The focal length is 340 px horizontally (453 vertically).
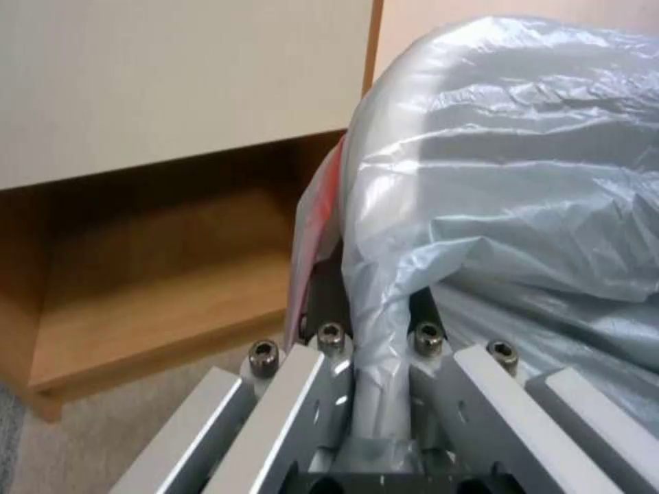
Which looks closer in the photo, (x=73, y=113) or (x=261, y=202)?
(x=73, y=113)

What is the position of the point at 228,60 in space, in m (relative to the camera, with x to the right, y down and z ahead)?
(-0.070, -0.098, 0.233)

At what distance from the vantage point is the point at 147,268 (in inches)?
18.83

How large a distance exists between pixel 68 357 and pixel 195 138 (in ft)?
1.012

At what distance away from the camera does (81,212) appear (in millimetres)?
519

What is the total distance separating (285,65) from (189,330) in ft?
0.991

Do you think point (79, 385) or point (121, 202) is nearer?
point (79, 385)

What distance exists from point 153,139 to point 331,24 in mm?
145

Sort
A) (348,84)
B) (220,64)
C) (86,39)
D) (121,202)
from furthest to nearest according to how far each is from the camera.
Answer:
(121,202), (348,84), (220,64), (86,39)

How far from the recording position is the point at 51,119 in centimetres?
21.5

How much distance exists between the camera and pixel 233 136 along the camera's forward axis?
0.268 m

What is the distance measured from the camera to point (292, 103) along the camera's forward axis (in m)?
0.269

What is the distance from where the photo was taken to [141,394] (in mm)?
459

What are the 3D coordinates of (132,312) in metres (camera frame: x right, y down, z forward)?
(-0.260, 0.064, 0.443)

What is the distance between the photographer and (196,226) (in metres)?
0.523

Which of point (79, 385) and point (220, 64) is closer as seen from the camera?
point (220, 64)

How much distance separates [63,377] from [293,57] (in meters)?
0.393

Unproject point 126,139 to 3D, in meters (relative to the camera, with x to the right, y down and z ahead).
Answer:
(-0.145, -0.058, 0.239)

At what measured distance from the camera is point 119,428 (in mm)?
436

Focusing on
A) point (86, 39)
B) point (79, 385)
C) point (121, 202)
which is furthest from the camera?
point (121, 202)

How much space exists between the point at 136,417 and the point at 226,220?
0.240 metres

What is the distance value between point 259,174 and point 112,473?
1.260 ft

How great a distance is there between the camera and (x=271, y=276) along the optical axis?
0.489 meters
